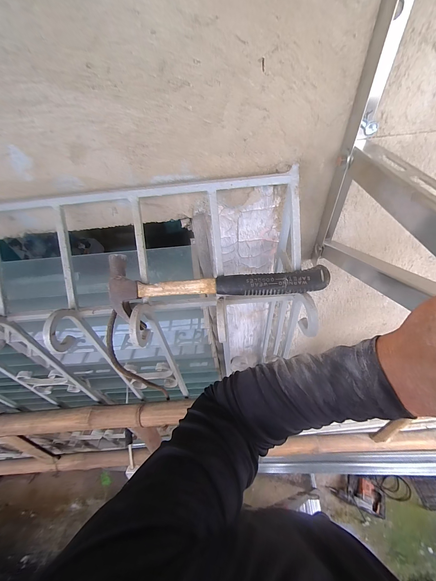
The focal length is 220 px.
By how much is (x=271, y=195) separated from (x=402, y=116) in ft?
0.552

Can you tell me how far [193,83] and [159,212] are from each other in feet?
0.524

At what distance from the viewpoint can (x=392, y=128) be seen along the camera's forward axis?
0.896 feet

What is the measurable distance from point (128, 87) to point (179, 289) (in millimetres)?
228

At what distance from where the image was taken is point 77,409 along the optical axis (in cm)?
50.0

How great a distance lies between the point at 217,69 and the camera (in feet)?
0.754

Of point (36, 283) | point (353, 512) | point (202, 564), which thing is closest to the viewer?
point (202, 564)

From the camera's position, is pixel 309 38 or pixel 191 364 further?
pixel 191 364

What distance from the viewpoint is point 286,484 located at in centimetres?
183.3

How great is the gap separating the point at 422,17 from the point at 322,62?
8.8cm

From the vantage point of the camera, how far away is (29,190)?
0.301 metres

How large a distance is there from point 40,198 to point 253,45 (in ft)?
1.032

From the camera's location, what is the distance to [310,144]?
0.282 metres

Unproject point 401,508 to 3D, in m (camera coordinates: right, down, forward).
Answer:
(1.408, 1.678, 1.714)

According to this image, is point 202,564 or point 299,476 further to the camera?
point 299,476

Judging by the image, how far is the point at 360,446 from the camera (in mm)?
673

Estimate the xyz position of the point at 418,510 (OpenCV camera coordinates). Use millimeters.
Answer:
(1518, 1671, 1691)

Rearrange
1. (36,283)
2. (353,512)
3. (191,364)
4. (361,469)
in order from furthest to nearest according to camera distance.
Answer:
(353,512) > (361,469) > (191,364) > (36,283)

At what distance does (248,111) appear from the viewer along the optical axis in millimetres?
256

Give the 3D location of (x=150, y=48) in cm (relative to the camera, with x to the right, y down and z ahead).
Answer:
(-6.6, -23.6, 21.7)

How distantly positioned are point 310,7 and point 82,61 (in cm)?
22.1

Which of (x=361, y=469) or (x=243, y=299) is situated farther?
(x=361, y=469)

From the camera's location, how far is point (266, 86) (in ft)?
0.784
